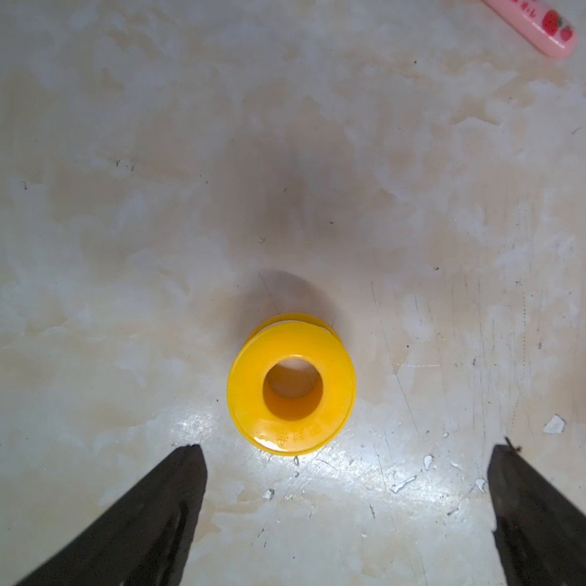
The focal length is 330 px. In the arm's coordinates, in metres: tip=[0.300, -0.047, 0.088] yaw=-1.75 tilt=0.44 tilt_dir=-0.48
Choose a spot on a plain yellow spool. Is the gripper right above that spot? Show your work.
Plain yellow spool: at (287, 426)
Going straight down, the gripper lands at: (322, 397)
Gap right in the picture ≈ -0.015 m
Gap up in the picture ≈ -0.012 m
Picture right, in the arm's axes = (cos(yaw), sin(yaw)) = (cos(-1.75), sin(-1.75)) = (-0.178, -0.984)
Picture up, in the arm's axes = (-sin(yaw), cos(yaw)) = (0.984, -0.178)
Move = gap right × picture right + gap up × picture up = -0.015 × (-0.178, -0.984) + (-0.012) × (0.984, -0.178) = (-0.009, 0.017) m
New position = tip + move = (0.300, -0.047) + (-0.009, 0.017) = (0.291, -0.030) m
Length of the move = √((-0.009)² + 0.017²) = 0.019 m
Lined up (within 0.02 m)? 0.019 < 0.02, so yes
